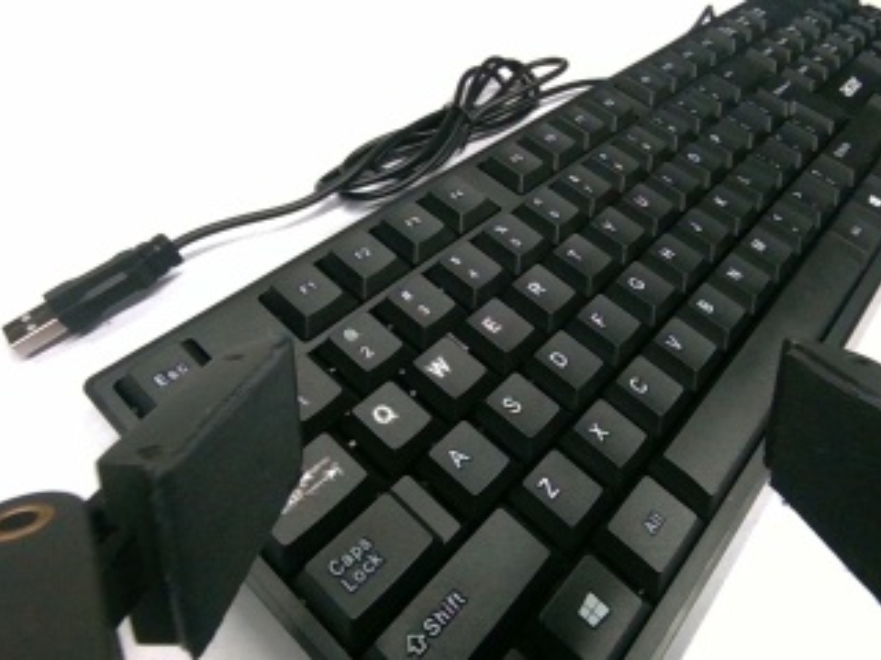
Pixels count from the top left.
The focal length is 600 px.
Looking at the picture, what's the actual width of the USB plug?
roughly 0.012 meters

